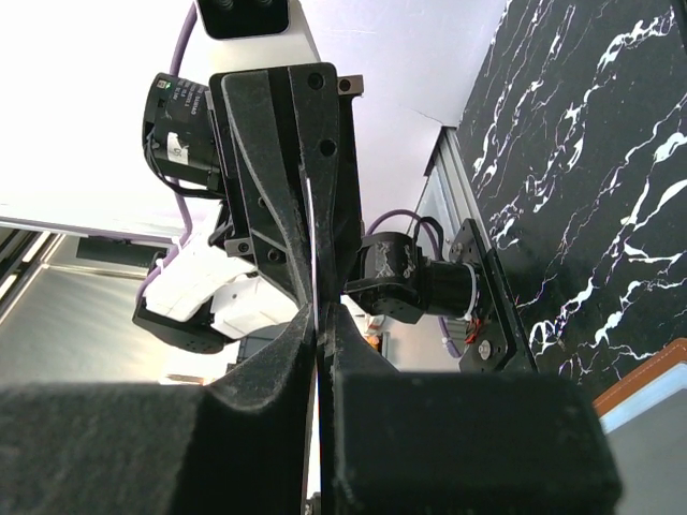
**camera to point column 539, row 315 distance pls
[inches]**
14.1in

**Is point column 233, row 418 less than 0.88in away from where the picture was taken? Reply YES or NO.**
NO

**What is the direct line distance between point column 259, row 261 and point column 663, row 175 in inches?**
9.6in

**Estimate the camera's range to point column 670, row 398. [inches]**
8.5in

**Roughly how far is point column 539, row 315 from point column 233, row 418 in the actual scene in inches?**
14.3in

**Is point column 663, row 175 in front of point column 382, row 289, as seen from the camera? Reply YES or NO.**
YES

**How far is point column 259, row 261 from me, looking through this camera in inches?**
9.0in

